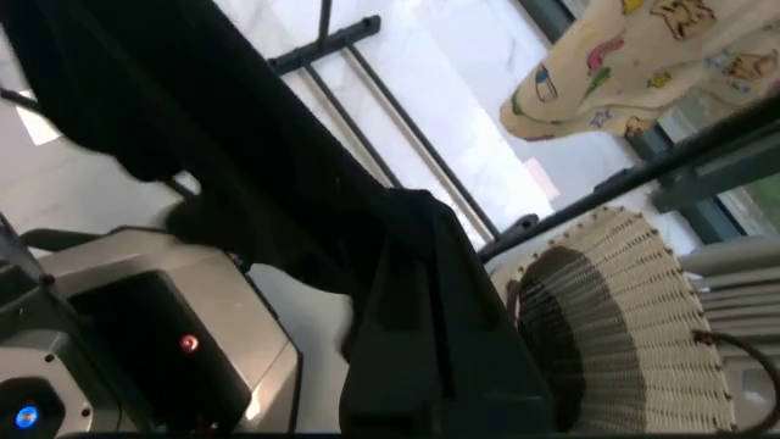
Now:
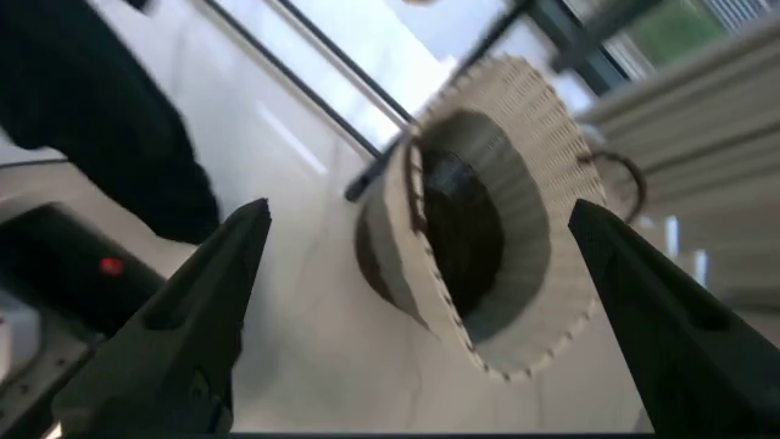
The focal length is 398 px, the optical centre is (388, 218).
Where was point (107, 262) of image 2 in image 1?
[186, 339]
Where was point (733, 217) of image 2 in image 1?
out of view
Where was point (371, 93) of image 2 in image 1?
[463, 202]
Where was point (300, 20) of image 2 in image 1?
[410, 124]
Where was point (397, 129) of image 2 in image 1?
[485, 243]
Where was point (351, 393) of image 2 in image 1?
out of view
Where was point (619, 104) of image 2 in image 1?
[735, 261]
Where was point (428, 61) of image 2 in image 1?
[525, 180]
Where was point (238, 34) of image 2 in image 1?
[351, 129]
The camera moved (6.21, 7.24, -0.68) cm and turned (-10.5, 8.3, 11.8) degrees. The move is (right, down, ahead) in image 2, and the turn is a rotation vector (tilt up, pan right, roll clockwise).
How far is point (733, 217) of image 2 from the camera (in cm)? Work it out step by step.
Same point in image 1: out of view, so can't triangulate
Depth ≈ 111.8 cm
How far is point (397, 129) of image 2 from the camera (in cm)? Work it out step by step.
Same point in image 1: (485, 243)
Lens distortion: small
Corrected for the turn = (485, 243) rotated by (10.5, -8.3, -11.8) degrees = (422, 156)
Disparity in y = 156 - 129 = 27 px
Pixels from centre = 156 - 218 = -62 px
Depth = (focal length × move down - pixels from centre × move ahead) / disparity = (398 × 7.24 - (-62) × (-0.68)) / 27 = (2881.52 - 42.16) / 27 = 2839.36 / 27 = 105.2 cm
